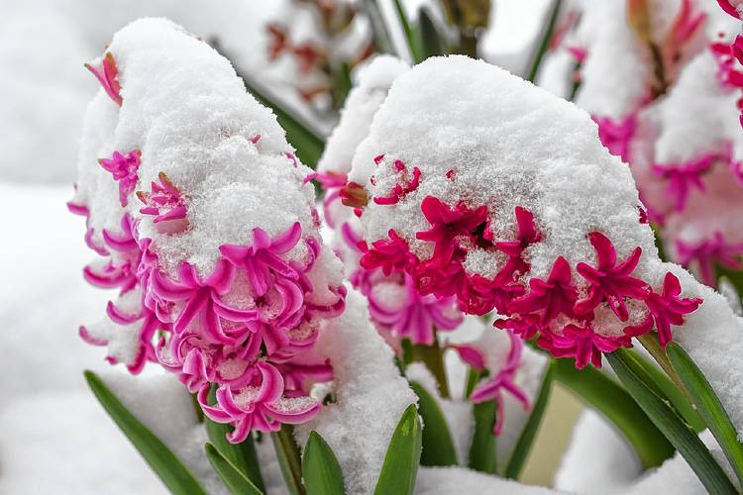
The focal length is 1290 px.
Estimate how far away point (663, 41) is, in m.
0.595
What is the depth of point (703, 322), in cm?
40.3
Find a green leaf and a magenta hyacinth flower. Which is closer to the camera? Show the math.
Green leaf: pixel (530, 427), depth ≈ 55.7 cm
Magenta hyacinth flower: pixel (259, 405), depth ≈ 39.7 cm
Comparison: 39.7 < 55.7
Answer: magenta hyacinth flower
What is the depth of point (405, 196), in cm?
38.0
